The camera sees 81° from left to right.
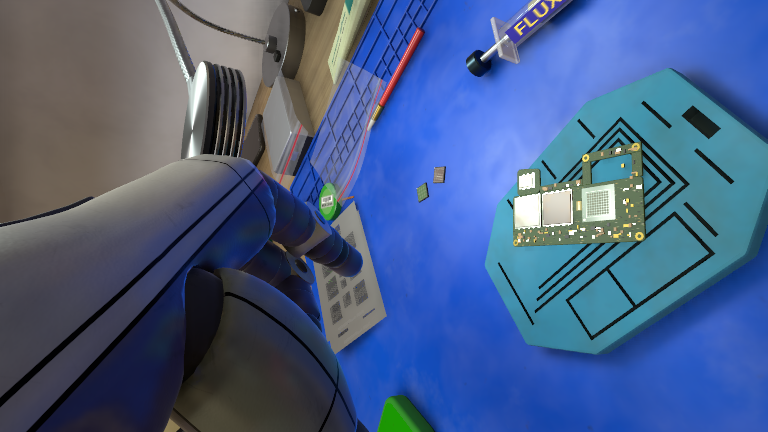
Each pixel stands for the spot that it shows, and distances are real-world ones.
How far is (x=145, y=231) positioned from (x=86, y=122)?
75.8cm

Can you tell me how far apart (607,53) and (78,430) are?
0.231 m

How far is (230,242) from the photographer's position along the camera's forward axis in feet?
0.316

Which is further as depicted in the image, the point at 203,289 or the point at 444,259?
the point at 444,259

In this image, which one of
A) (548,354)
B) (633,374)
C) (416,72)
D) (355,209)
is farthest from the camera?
(355,209)

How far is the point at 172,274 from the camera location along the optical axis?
0.073 metres

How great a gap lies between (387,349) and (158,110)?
582 mm

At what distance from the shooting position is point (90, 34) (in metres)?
0.595

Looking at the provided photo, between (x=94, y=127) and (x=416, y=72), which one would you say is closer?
(x=416, y=72)

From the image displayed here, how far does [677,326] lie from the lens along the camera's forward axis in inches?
6.73

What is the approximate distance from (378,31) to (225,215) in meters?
0.341

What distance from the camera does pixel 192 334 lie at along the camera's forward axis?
74 millimetres

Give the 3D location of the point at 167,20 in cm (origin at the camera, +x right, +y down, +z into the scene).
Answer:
(-12.4, -11.2, 25.6)

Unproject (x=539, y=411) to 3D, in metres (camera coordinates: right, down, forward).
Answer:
(0.076, 0.096, 0.219)

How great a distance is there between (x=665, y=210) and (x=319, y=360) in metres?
0.148

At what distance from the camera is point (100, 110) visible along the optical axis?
0.680 meters

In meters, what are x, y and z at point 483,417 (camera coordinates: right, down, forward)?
(0.056, 0.112, 0.249)

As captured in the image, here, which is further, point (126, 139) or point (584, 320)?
point (126, 139)

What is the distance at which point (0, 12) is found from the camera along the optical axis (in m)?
0.547

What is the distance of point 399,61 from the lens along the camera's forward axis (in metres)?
0.358

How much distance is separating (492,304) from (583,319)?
6.4cm

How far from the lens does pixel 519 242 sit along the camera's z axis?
0.225 metres

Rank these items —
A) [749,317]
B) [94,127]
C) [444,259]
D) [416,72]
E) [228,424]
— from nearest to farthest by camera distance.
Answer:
[228,424] < [749,317] < [444,259] < [416,72] < [94,127]
